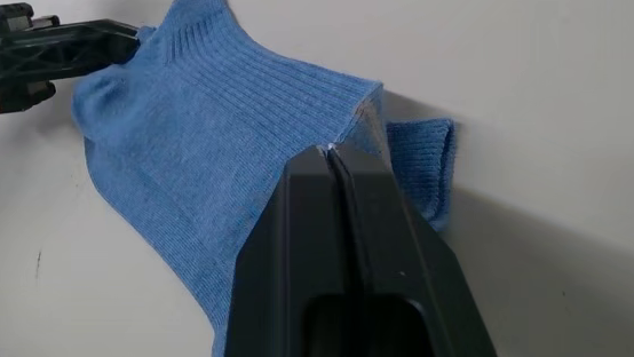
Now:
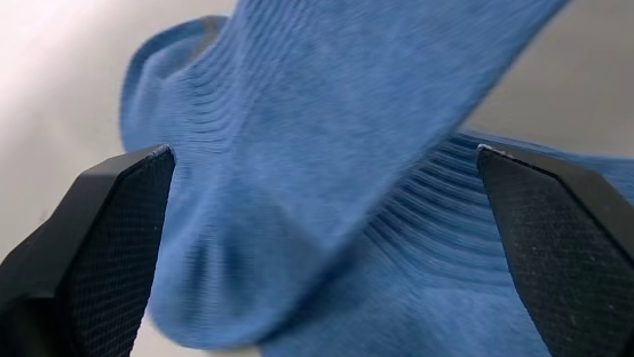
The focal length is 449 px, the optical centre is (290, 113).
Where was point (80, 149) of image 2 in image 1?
[60, 188]
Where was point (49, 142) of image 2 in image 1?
[35, 188]
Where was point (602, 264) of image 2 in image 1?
on the gripper
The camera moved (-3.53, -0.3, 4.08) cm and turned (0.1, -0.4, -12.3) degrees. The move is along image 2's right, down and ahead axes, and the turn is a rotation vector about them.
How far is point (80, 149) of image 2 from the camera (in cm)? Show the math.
Same point in image 1: (60, 188)
Lens distortion: small
With the camera's turn undone = (60, 188) rotated by (-0.1, 0.4, 12.3) degrees = (53, 138)
Shift in x = 53 - 80 = -27 px
Pixels from centre = 53 - 290 = -237 px
Depth = (focal length · move right - pixels from centre · move ahead) / shift = (449 · (-3.53) - (-237) · 4.08) / (-27) = (-1584.97 - (-966.96)) / (-27) = -618.01 / (-27) = 22.9 cm
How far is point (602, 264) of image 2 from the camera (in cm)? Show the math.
Same point in image 1: it moves with the camera, so can't triangulate
Depth by eye ≈ 6.2 cm
